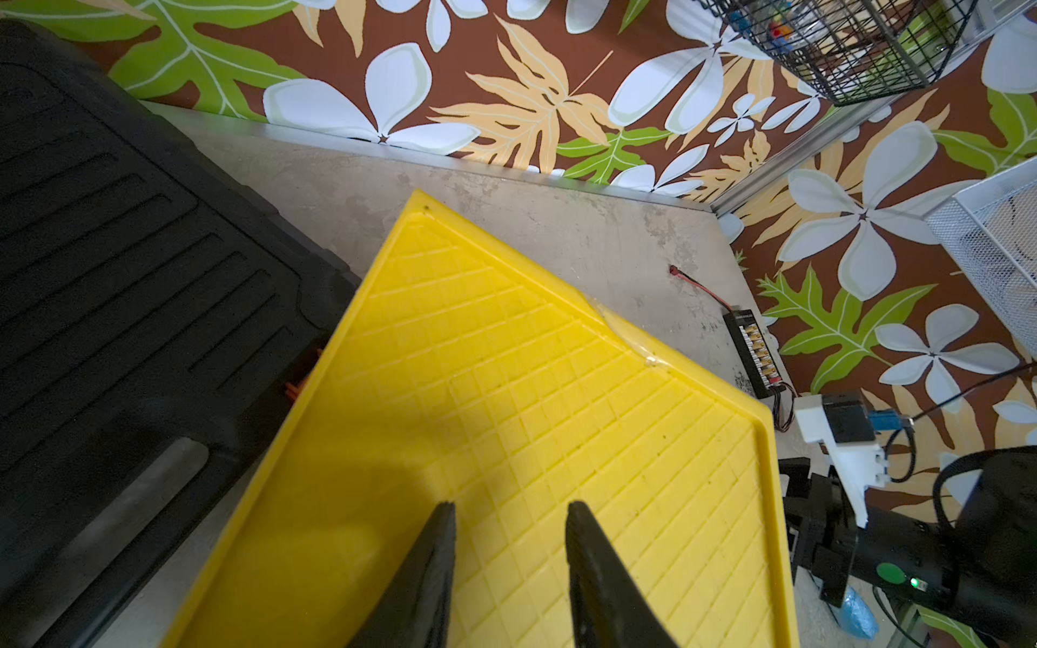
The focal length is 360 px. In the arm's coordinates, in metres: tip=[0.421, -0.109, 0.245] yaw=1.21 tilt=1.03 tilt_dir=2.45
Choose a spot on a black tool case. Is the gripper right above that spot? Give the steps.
Black tool case: at (174, 302)
Spot straight below the gripper: (486, 523)
Offset right in the picture ≈ -0.137 m
Offset up in the picture ≈ 0.101 m
Picture right, in the arm's axes = (cos(yaw), sin(yaw)) = (cos(1.21), sin(1.21)) = (0.353, 0.936)
Picture up, in the arm's axes = (-sin(yaw), cos(yaw)) = (-0.936, 0.353)
Move = offset right × picture right + offset up × picture up = -0.137 × (0.353, 0.936) + 0.101 × (-0.936, 0.353) = (-0.143, -0.093) m
Goal = tip + move = (0.421, -0.109) + (-0.143, -0.093) = (0.278, -0.202) m
Distance to move = √((-0.143)² + (-0.093)²) = 0.171 m
Lined up (within 0.02 m)? 0.171 ≥ 0.02, so no
